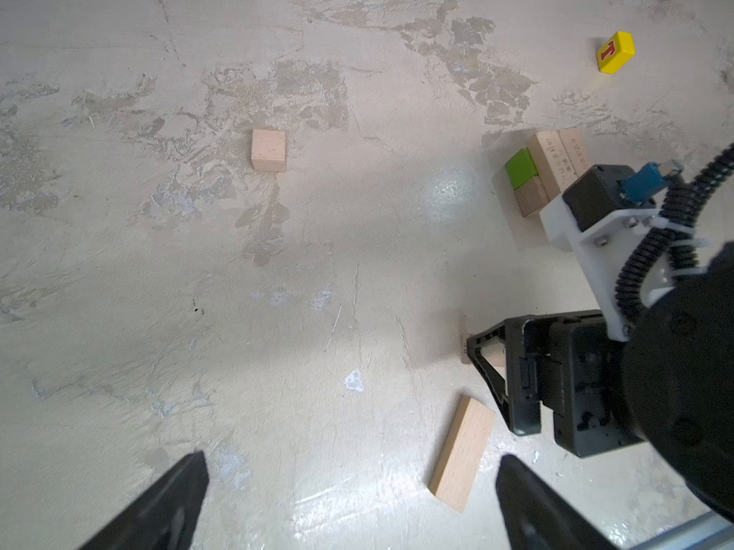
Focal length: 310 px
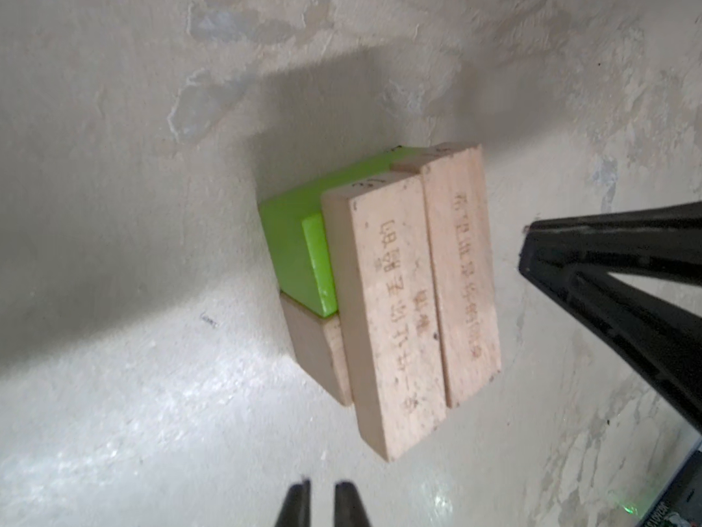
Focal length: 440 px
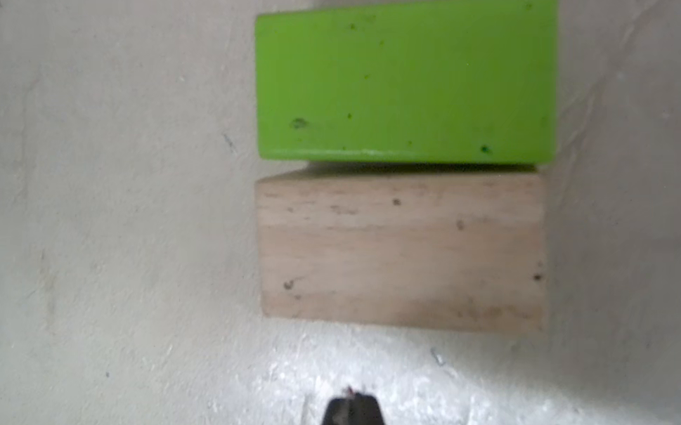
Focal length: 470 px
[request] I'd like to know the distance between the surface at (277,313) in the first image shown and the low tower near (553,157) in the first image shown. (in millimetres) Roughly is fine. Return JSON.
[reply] {"value_mm": 287}
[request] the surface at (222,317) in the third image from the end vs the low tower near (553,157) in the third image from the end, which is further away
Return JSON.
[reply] {"value": "low tower near (553,157) in the third image from the end"}
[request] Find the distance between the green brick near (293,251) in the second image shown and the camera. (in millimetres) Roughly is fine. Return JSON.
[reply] {"value_mm": 130}
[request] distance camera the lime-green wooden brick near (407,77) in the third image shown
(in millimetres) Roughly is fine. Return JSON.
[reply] {"value_mm": 90}
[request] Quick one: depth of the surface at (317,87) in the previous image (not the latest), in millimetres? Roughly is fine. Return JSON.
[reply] {"value_mm": 142}
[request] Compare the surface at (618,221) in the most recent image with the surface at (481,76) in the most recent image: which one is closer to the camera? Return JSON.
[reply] {"value": "surface at (481,76) in the most recent image"}
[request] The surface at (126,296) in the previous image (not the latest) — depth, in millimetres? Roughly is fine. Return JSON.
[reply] {"value_mm": 122}
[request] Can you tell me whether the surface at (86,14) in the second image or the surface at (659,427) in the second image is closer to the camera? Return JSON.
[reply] {"value": "surface at (86,14) in the second image"}
